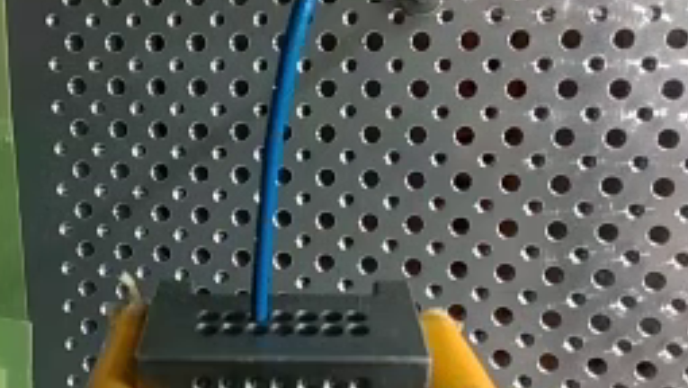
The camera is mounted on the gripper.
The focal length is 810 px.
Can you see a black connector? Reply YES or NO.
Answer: YES.
